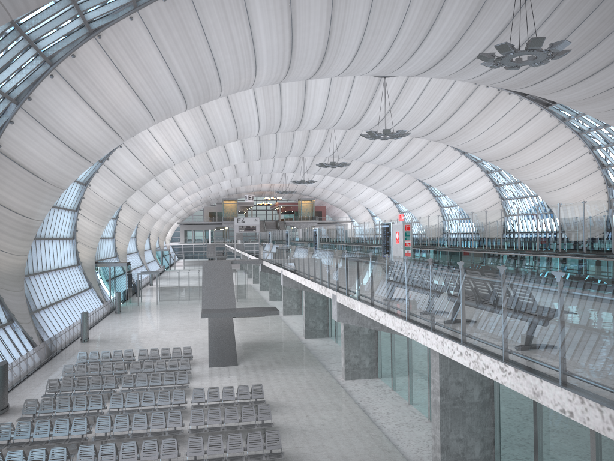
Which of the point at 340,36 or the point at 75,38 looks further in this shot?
the point at 340,36

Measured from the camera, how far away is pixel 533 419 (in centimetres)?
1248

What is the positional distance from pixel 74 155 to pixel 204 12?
396 inches

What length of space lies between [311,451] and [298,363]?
35.9 feet

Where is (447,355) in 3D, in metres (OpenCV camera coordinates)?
(1.92, 1.71, 7.25)

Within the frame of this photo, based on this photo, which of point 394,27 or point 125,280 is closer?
point 394,27

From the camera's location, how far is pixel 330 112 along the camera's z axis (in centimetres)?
4731

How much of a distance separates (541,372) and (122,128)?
2723 cm

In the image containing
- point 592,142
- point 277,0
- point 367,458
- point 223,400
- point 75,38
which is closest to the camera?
point 367,458

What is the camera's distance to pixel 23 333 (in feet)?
91.2

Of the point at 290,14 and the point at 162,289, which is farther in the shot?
the point at 162,289

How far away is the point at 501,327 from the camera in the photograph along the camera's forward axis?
231 inches

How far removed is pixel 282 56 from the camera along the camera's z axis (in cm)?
2879

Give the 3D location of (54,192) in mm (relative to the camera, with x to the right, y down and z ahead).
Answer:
(-13575, -2045, 28560)

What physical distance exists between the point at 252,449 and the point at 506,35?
1021 inches

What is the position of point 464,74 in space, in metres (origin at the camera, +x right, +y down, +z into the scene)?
(10.40, -10.28, 35.01)

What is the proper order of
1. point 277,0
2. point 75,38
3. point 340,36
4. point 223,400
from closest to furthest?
point 223,400 < point 75,38 < point 277,0 < point 340,36

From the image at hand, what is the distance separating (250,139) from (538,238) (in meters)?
49.6

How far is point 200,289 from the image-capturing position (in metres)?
51.6

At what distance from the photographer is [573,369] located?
4.72 m

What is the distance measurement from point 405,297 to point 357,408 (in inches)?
480

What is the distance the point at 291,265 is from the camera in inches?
821

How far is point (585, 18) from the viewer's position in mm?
28487
